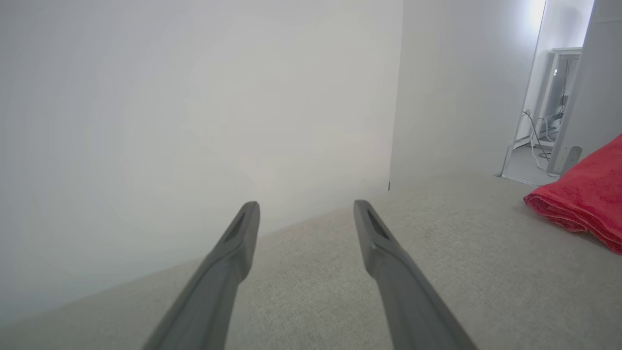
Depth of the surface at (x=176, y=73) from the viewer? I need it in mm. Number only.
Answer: 372
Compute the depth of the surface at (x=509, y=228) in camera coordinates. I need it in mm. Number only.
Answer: 306
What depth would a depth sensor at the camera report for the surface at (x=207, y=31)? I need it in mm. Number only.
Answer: 374
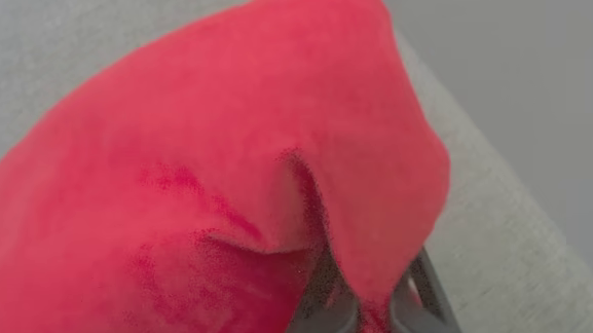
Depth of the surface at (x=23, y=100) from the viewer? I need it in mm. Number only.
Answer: 280
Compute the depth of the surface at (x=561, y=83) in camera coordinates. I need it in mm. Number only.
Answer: 605
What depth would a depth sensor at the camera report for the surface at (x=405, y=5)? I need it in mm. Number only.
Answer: 698
